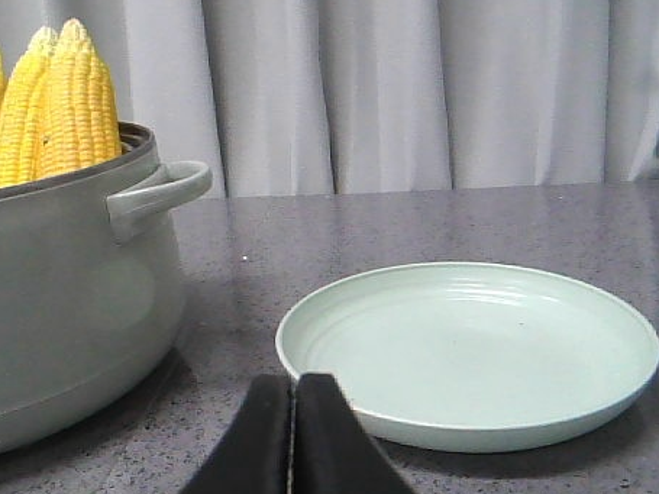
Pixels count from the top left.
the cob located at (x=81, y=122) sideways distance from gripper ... 119 mm to the left
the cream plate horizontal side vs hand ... right
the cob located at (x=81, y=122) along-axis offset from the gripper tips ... 313 mm
